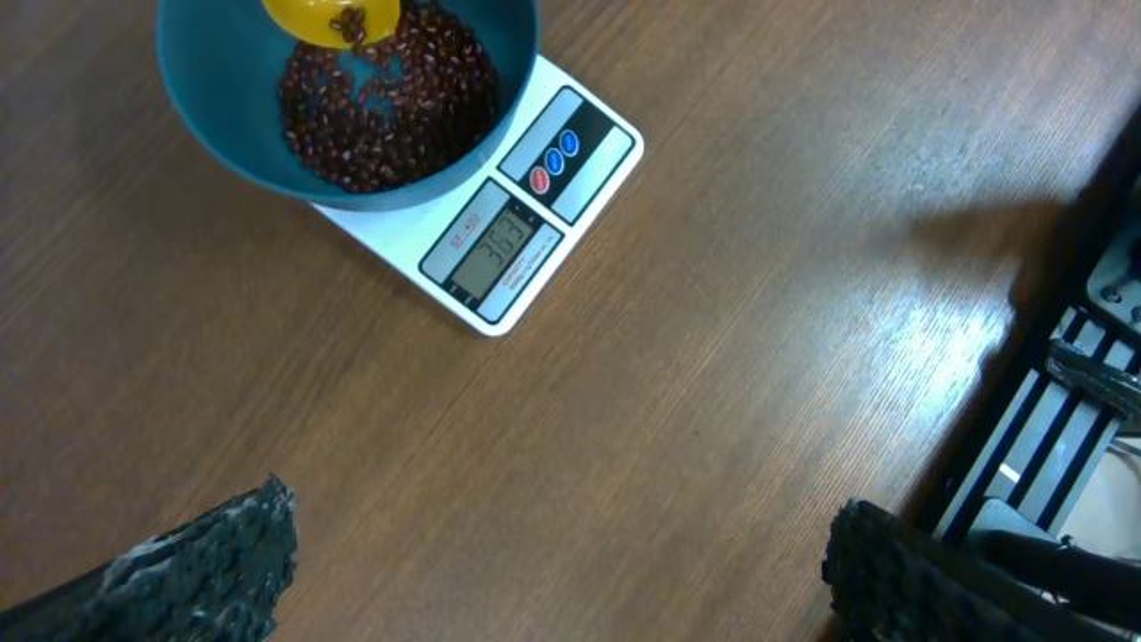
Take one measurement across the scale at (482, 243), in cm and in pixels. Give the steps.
True span ≈ 15.2 cm
Edge pixels: (407, 276), (562, 71)
Apparent span = √((562 − 407)² + (276 − 71)²) = 257 px
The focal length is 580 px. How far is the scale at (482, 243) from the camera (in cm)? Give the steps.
Distance = focal length × true span ÷ apparent span = 580 × 15.2 ÷ 257 = 34.3 cm
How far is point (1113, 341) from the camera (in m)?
0.346
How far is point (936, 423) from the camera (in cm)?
34.7
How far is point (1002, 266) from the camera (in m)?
0.364
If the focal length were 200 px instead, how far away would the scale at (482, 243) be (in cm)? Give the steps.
Distance = focal length × true span ÷ apparent span = 200 × 15.2 ÷ 257 = 11.8 cm
